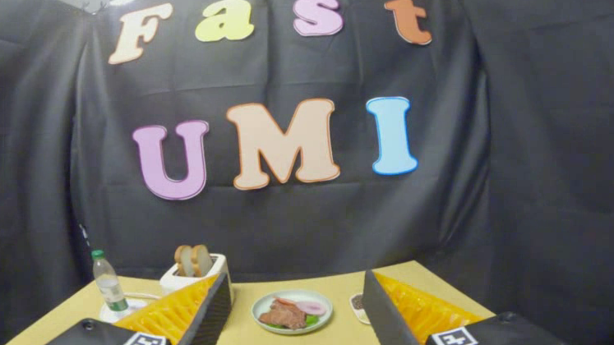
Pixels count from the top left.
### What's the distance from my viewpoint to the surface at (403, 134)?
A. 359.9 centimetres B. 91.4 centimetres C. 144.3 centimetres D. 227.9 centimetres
B.

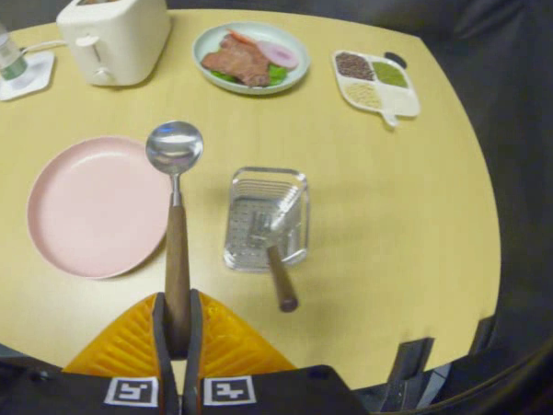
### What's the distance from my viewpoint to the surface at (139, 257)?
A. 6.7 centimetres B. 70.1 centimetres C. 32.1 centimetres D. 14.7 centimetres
C.

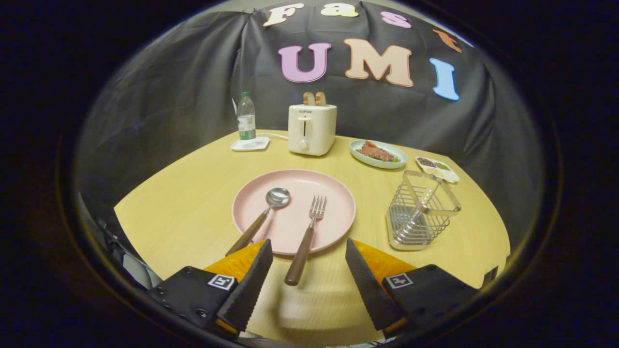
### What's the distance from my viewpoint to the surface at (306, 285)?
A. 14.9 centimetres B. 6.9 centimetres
A.

